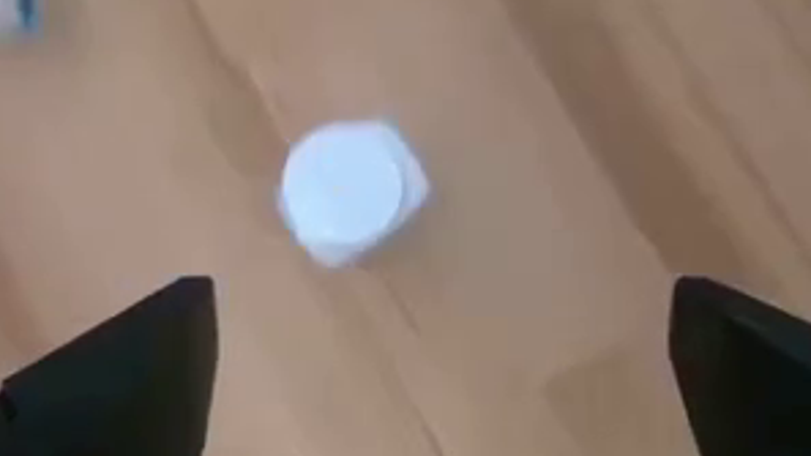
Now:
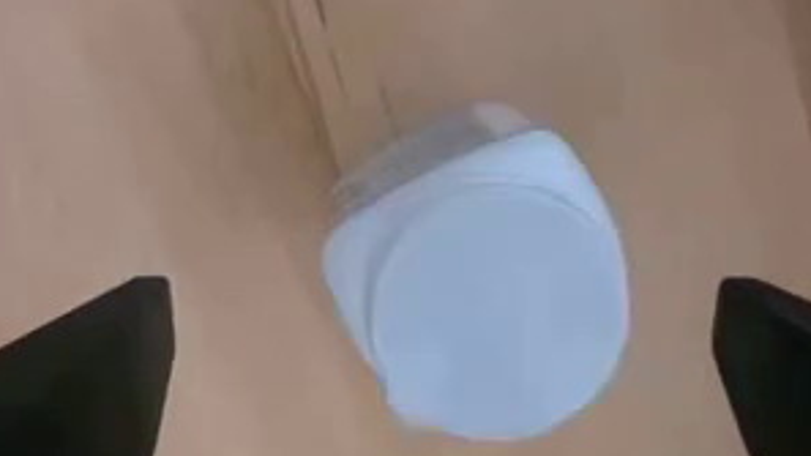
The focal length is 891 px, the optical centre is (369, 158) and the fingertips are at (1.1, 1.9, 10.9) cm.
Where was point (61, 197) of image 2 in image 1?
[154, 237]
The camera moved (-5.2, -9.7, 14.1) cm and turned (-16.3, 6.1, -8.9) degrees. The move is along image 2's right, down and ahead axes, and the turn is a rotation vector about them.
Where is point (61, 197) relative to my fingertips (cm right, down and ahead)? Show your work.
In image 1: (154, 237)
Lens distortion: small
Corrected for the turn = (154, 237) rotated by (16.3, -6.1, 8.9) degrees = (55, -64)
Parallax in y = -64 - 197 = -261 px
Pixels from centre = -64 - 158 = -222 px
Depth = (focal length × move down - pixels from centre × move ahead) / parallax = (891 × (-9.7) - (-222) × 14.1) / (-261) = (-8642.7 - (-3130.2)) / (-261) = -5512.5 / (-261) = 21.1 cm
Right of the camera = (x - centre x) × depth / focal length = (61 - 369) × 21.1 / 891 = -7.3 cm
Down from the camera = (y - centre y) × depth / focal length = (197 - 158) × 21.1 / 891 = 0.9 cm
Offset = (right, down, depth) - fingertips = (-7.3, 0.9, 21.1) - (1.1, 1.9, 10.9) = (-8.4, -1.0, 10.2) cm
Between the fingers? no
